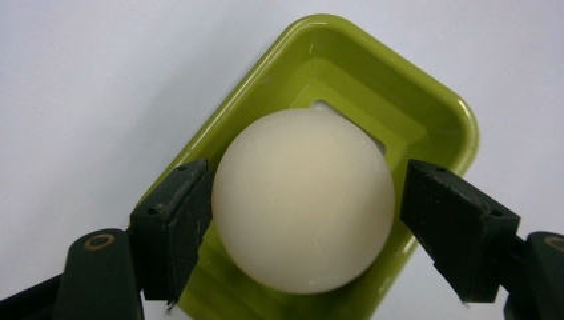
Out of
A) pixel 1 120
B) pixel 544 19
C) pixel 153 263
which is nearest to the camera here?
pixel 153 263

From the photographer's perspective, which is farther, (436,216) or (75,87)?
(75,87)

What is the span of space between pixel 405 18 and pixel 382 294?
14.7cm

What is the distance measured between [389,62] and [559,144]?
0.111 m

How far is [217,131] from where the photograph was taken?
4.51 inches

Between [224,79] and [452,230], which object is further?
[224,79]

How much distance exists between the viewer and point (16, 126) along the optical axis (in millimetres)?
145

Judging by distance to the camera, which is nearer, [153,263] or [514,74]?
[153,263]

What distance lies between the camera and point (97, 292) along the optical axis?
0.169 ft

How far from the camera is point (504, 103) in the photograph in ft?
0.510

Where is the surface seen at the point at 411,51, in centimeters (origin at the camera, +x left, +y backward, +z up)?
(-7.2, -16.0, 6.0)

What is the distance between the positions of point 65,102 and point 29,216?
5.9 cm

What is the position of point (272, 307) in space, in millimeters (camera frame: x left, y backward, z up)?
(5, -128, -65)

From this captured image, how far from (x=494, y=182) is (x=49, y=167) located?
22.3 cm

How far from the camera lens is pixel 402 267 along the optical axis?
106 millimetres

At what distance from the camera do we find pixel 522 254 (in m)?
0.064

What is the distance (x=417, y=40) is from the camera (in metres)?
0.161

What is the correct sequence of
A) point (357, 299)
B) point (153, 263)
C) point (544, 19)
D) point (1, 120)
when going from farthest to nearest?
point (544, 19) > point (1, 120) > point (357, 299) > point (153, 263)

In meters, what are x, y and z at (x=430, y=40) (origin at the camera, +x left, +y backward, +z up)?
(-0.083, -0.161, 0.067)

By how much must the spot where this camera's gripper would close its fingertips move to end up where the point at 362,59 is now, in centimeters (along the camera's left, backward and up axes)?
(-2.6, -1.4, 5.2)

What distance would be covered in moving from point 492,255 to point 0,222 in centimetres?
19.6

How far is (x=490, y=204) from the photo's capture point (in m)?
0.069

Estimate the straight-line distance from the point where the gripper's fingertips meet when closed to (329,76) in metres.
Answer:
0.059

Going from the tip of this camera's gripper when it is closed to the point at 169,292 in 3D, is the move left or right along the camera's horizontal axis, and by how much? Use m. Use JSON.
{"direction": "left", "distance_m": 0.037}

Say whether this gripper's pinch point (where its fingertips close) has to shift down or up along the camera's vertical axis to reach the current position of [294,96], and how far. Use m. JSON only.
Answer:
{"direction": "up", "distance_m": 0.039}

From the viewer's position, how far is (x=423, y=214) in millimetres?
86

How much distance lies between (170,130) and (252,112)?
0.157 ft
